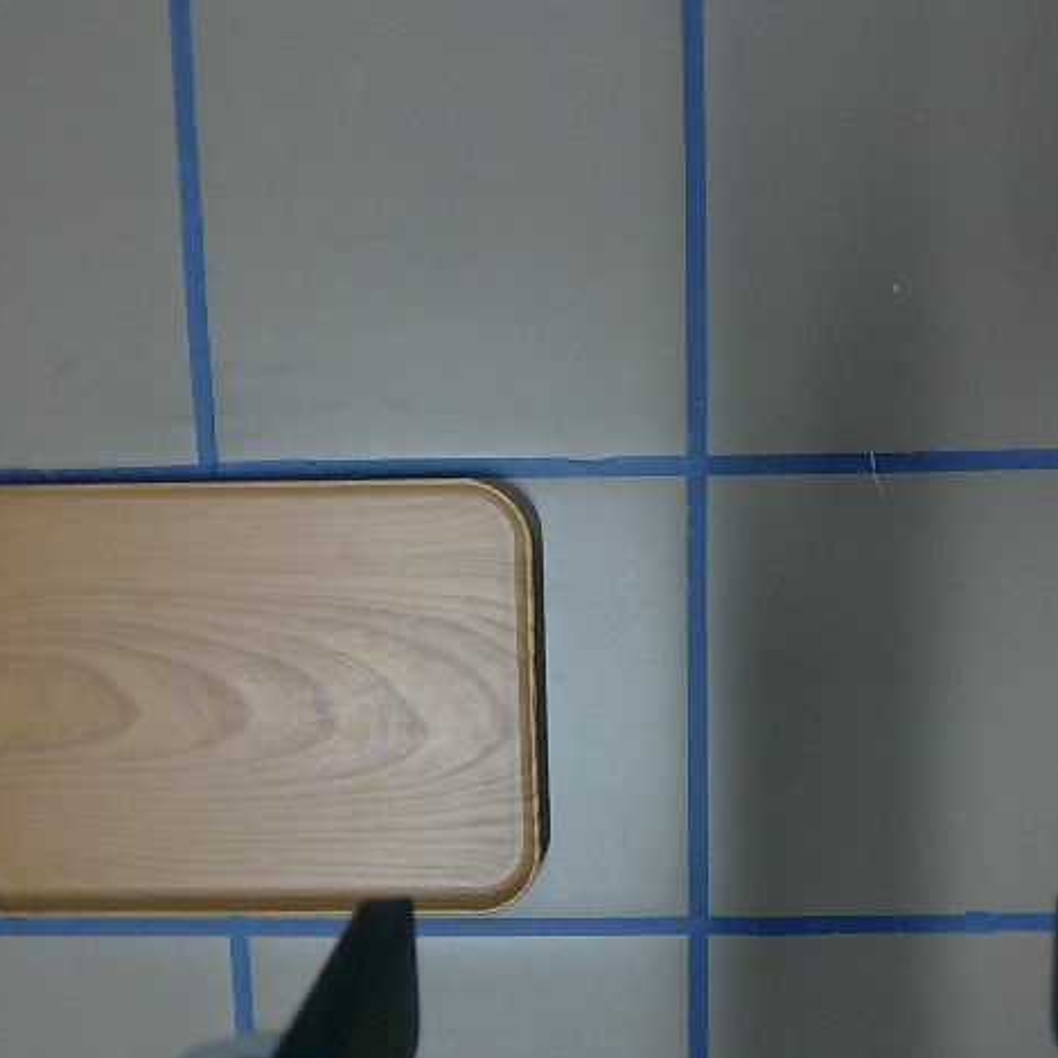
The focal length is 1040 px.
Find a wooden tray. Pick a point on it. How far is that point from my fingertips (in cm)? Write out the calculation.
Where the fingertips would meet: at (727, 919), depth ~ 16.0 cm
Wooden tray: at (217, 698), depth ~ 53.4 cm
Forward = object depth - fingertip depth = 53.4 - 16.0 = 37.4 cm
Right of the fingertips ~ -23.3 cm
Down from the fingertips ~ 2.3 cm
Total distance = sqrt(forward**2 + right**2 + down**2) = sqrt(37.4**2 + (-23.3)**2 + 2.3**2) = 44.1 cm
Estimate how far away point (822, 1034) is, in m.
0.555
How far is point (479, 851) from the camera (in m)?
0.542
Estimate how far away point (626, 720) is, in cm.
53.5
